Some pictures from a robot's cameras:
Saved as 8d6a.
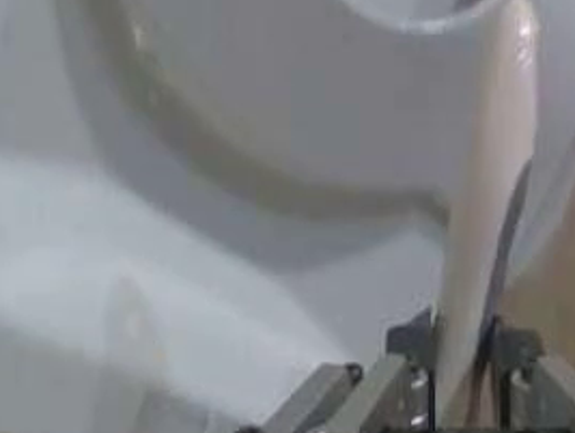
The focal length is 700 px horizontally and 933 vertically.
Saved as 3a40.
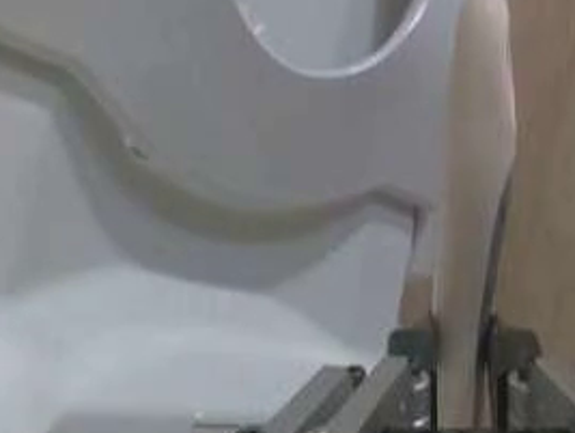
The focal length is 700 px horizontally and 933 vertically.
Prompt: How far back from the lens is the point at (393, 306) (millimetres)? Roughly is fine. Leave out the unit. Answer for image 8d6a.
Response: 418

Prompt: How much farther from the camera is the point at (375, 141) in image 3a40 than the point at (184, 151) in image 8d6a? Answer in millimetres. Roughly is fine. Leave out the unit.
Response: 125

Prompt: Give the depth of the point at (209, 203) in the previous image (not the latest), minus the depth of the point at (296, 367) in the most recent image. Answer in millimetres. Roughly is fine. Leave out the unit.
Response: -75

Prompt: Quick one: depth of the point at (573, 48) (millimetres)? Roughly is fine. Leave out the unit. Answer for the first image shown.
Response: 410

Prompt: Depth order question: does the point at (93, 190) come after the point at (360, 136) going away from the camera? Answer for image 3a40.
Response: No.

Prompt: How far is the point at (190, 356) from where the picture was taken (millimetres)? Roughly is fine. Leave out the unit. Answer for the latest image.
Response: 415

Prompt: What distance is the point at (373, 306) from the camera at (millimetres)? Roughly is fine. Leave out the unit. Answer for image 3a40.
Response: 519

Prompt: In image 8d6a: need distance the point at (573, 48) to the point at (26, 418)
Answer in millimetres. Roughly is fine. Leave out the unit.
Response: 324

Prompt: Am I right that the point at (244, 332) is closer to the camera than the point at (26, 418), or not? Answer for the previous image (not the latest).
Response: No.

